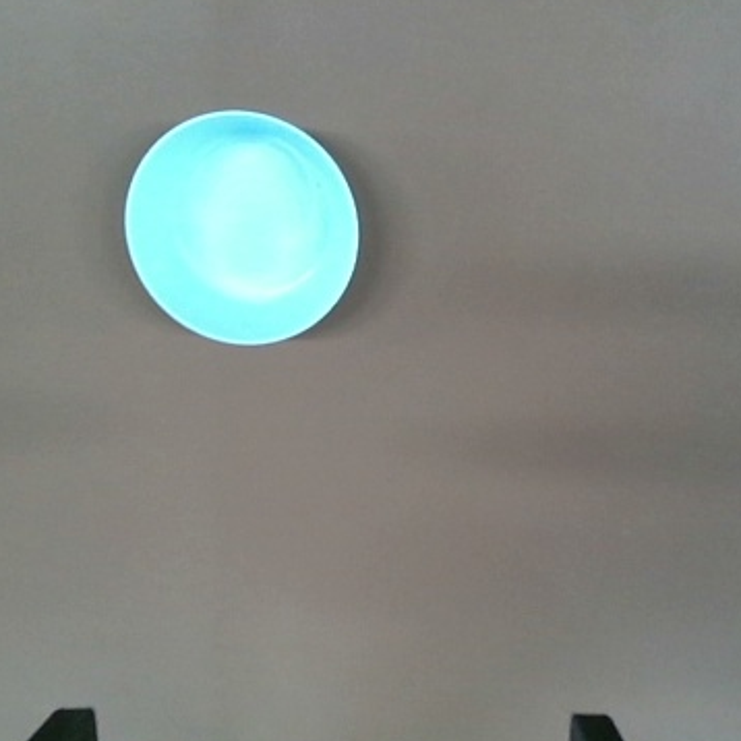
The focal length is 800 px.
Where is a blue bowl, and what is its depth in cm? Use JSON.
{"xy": [239, 203], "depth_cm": 45.0}
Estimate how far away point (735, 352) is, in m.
0.49
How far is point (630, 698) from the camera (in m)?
0.59
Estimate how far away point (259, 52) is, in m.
0.42
